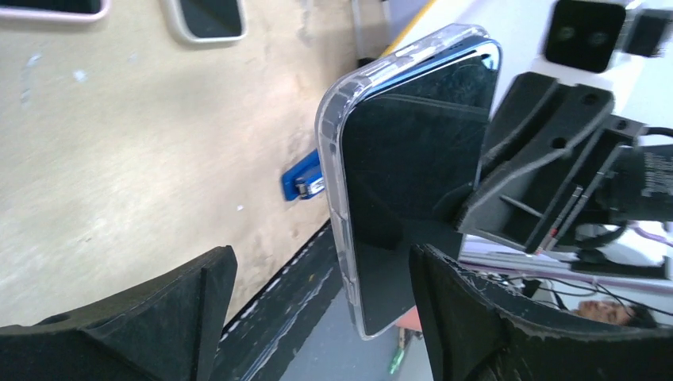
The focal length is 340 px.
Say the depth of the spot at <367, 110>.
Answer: About 105 millimetres.
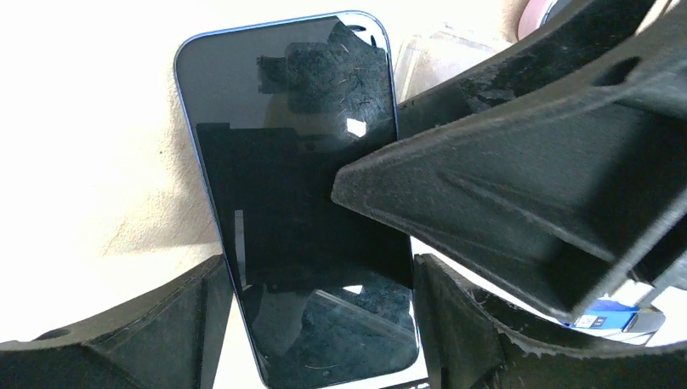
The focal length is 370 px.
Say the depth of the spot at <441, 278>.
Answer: About 112 millimetres.
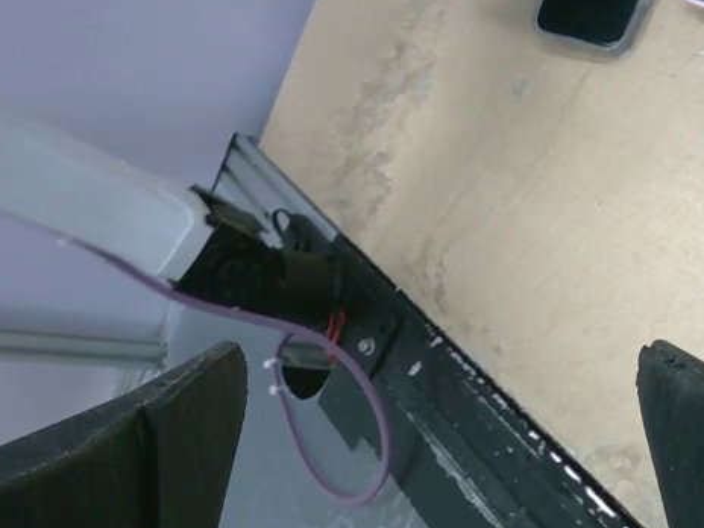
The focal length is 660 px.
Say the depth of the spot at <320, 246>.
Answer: About 615 millimetres.
